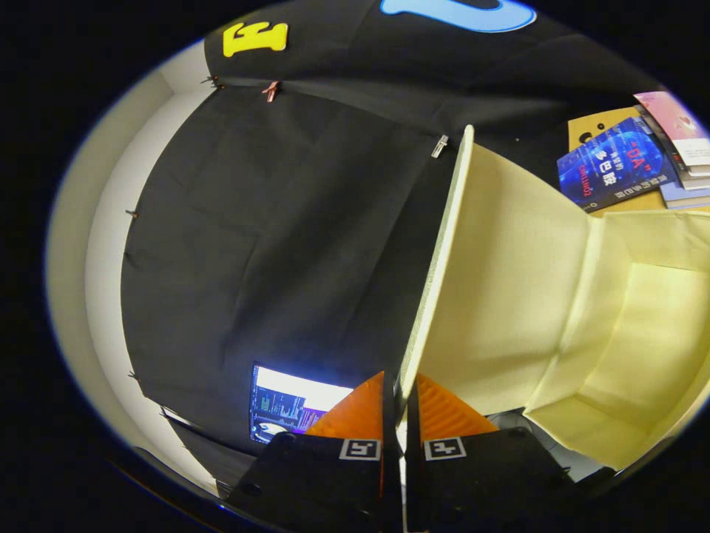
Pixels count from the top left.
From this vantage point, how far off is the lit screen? Roughly 696 millimetres.
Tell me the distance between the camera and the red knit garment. The camera can't see the red knit garment from here.
